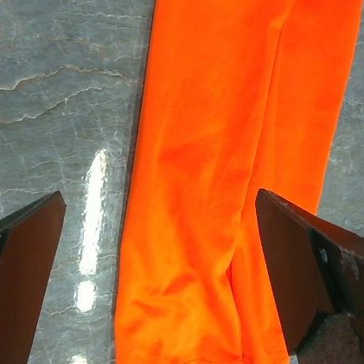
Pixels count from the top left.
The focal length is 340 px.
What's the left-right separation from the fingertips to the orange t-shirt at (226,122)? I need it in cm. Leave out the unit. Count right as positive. +5.4
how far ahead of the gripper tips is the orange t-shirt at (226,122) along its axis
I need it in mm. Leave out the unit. 115
